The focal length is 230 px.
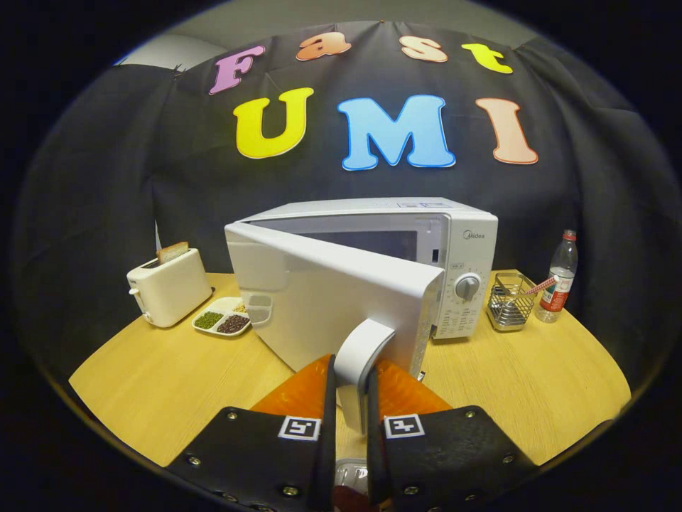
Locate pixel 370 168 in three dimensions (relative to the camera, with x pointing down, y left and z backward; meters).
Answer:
(-0.297, -0.085, -0.643)

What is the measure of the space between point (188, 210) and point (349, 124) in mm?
697

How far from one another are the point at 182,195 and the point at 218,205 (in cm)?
19.4

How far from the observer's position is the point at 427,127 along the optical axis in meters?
0.554

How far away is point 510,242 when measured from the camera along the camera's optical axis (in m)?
0.565

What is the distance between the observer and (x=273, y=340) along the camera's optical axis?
298 millimetres

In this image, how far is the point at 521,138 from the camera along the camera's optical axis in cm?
45.4

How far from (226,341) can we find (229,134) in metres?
0.787

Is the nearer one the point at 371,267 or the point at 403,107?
the point at 371,267

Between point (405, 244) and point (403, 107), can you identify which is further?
point (403, 107)

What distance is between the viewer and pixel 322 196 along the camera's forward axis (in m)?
0.703

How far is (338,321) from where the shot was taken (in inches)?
6.10

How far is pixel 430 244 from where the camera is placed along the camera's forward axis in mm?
297

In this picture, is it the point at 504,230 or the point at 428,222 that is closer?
the point at 428,222

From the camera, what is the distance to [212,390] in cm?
26.1

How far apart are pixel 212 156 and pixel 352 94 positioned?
554 mm

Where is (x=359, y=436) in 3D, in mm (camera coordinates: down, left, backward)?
(232, -18, -183)
